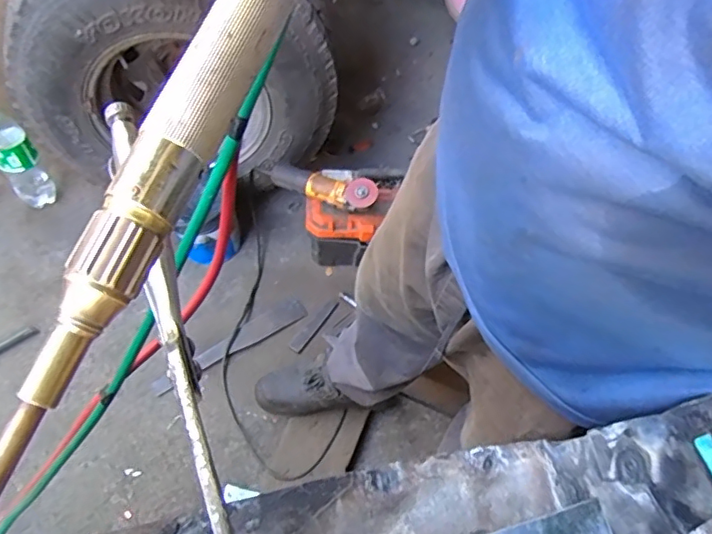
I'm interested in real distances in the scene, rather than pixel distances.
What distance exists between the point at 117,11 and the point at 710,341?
3.716 feet

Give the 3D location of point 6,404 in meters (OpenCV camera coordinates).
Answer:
(-0.808, 0.318, 1.262)

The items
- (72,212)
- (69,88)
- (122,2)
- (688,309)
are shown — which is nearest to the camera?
(688,309)

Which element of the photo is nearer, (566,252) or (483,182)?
(566,252)

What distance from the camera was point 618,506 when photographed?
0.278 m

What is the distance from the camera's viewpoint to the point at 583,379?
46.6cm

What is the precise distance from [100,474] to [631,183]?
1228 mm

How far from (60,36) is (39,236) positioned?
24.98 inches

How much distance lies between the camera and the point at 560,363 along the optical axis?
1.534ft

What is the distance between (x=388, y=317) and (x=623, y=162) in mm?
601

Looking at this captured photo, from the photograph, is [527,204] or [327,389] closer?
[527,204]

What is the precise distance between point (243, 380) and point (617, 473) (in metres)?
1.126

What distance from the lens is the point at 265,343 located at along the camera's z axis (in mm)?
1382

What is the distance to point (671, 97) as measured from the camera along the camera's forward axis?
0.229m

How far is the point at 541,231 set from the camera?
1.064 feet

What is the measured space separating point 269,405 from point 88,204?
835 millimetres

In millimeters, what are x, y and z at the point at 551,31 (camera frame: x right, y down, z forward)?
(98, -118, 284)

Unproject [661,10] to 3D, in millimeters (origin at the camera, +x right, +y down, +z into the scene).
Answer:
(115, -97, 215)

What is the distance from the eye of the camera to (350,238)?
1.397m

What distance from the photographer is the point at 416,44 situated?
220.4cm

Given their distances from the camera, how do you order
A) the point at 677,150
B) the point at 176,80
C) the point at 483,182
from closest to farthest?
the point at 176,80 < the point at 677,150 < the point at 483,182

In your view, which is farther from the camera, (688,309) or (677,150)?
(688,309)

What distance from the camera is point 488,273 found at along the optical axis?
42.8 cm
